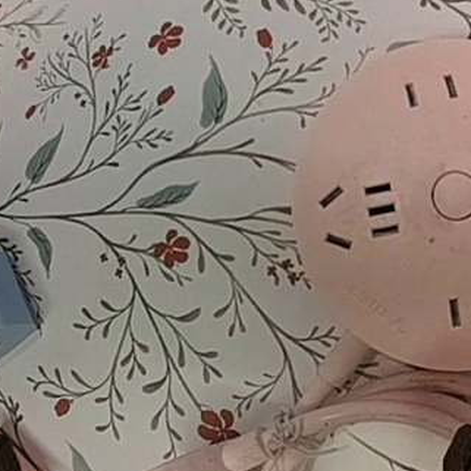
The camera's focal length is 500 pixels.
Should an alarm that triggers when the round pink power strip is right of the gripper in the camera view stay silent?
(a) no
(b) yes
a
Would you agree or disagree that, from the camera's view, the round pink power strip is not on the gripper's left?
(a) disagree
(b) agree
b
